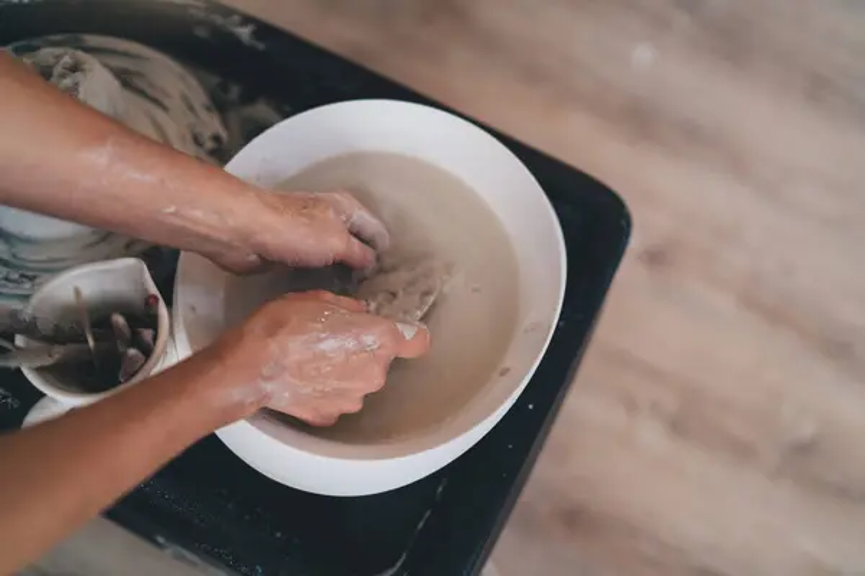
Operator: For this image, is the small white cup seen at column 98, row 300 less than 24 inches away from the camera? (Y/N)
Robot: N
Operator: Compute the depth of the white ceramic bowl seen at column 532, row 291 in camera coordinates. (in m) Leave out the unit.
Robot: 1.104
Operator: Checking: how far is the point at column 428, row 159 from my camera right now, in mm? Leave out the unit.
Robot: 1166
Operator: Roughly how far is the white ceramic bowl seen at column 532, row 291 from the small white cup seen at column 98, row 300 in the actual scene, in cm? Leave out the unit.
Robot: 33.8
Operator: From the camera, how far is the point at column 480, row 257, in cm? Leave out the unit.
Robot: 114.9
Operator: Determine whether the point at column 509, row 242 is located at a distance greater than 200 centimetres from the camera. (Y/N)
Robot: N
